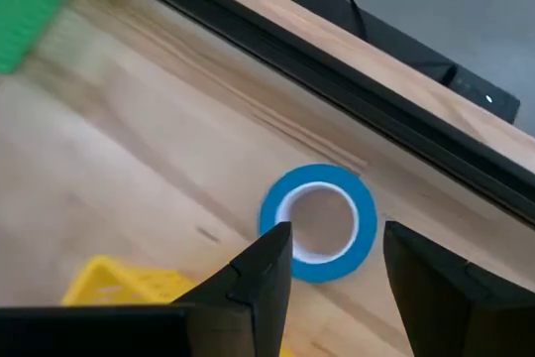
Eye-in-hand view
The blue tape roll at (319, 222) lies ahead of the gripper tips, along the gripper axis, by 0.07m.
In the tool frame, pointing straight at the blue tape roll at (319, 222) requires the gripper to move down.
